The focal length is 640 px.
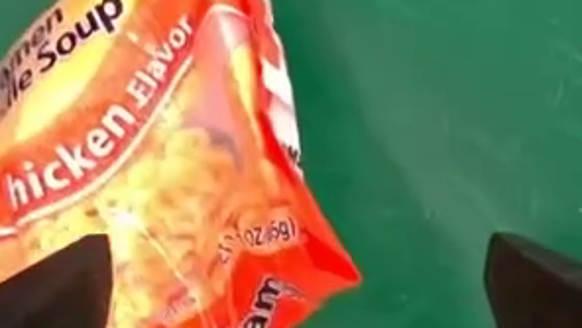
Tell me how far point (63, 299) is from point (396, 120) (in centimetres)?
9.7

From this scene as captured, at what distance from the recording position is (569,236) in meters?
0.139

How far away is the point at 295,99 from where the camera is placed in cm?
17.0

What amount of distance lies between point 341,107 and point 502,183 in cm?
4.3

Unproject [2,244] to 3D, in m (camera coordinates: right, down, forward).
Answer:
(-0.072, 0.020, 0.157)

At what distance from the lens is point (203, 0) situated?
0.145 meters

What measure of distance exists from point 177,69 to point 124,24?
1.8cm

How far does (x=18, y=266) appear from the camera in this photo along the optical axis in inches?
6.07

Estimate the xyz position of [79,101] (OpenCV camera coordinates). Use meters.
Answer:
(-0.051, -0.015, 0.152)

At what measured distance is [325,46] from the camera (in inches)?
6.66

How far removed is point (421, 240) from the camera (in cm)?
15.1

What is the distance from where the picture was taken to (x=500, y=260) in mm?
104

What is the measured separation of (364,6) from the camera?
16.6 centimetres

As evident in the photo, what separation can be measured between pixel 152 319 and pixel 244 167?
0.136 ft

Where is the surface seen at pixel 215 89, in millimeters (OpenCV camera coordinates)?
(-17, -16, 141)

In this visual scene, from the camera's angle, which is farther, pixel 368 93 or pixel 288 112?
pixel 368 93

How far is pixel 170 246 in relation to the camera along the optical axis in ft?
0.469

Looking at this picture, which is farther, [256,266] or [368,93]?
[368,93]

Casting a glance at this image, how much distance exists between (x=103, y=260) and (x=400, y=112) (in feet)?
0.277
